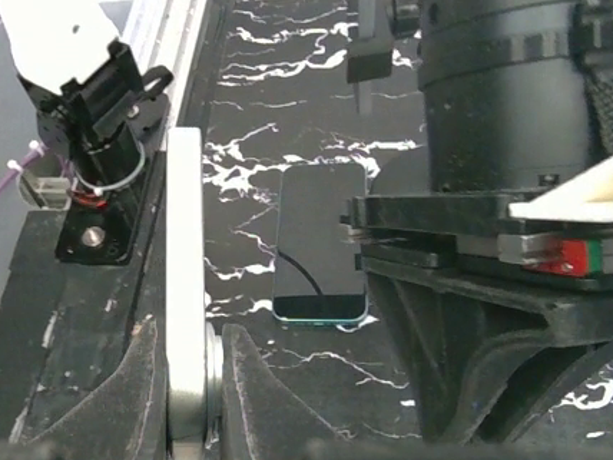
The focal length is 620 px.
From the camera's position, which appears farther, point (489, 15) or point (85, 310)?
point (85, 310)

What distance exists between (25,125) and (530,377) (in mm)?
573

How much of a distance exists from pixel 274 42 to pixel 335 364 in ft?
1.182

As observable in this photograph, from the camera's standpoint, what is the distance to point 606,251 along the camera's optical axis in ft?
0.475

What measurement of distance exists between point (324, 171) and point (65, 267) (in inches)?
9.40

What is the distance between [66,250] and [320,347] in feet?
0.778

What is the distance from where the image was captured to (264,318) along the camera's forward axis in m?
0.473

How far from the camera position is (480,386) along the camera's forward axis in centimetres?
19.5

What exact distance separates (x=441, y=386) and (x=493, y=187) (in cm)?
7.5

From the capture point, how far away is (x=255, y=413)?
8.9cm

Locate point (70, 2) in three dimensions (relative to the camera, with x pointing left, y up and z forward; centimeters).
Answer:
(15.8, 15.3, 40.1)

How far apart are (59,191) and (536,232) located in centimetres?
49.8

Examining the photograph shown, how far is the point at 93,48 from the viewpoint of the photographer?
430 millimetres

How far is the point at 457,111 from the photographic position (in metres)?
0.180

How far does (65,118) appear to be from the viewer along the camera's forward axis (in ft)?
1.470

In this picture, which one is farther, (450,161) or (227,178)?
(227,178)

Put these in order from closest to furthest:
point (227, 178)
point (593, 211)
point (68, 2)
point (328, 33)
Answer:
point (593, 211) < point (68, 2) < point (227, 178) < point (328, 33)

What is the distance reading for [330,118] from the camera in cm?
58.4

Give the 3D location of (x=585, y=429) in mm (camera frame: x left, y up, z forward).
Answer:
(-172, -126, 415)

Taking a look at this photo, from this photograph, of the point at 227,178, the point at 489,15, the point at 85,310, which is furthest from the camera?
the point at 227,178

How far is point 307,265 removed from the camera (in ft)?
1.615

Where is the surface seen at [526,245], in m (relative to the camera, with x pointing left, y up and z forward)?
(-0.048, -0.004, 0.146)

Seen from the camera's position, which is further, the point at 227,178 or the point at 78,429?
the point at 227,178
